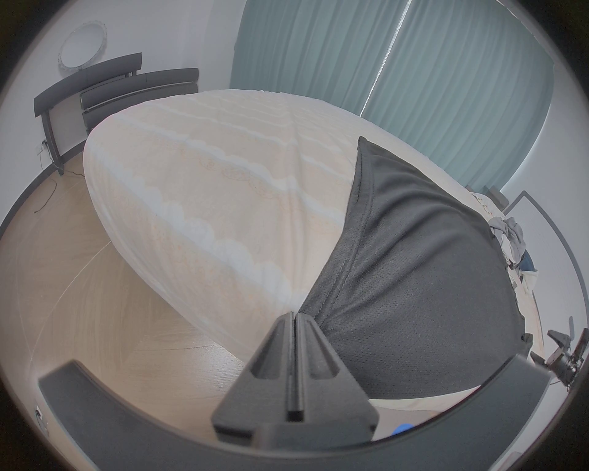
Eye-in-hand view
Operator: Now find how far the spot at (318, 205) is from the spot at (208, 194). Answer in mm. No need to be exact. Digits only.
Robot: 87
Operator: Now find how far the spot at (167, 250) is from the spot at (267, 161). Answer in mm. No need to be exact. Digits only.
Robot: 120
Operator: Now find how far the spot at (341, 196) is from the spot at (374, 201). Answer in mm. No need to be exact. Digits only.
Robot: 33
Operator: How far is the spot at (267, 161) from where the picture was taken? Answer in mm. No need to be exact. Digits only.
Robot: 151
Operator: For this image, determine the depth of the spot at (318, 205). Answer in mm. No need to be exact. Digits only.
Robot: 131
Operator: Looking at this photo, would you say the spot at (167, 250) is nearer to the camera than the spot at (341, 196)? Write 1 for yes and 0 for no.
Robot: 1
